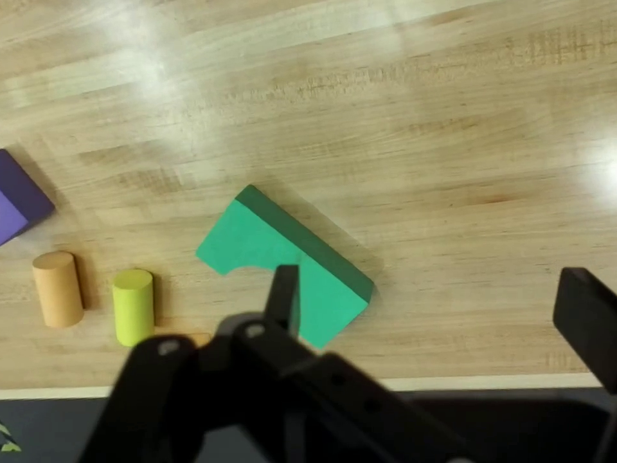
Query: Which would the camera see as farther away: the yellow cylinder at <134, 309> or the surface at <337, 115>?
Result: I think the yellow cylinder at <134, 309>.
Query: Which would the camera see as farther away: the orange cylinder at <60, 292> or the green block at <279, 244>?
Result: I think the orange cylinder.
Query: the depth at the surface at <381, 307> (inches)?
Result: 18.3 in or so.
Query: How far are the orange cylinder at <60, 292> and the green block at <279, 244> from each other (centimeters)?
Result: About 26.5 cm.
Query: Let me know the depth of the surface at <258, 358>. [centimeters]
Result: Close to 10.4 cm.
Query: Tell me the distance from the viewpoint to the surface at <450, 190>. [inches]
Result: The depth is 15.6 in.
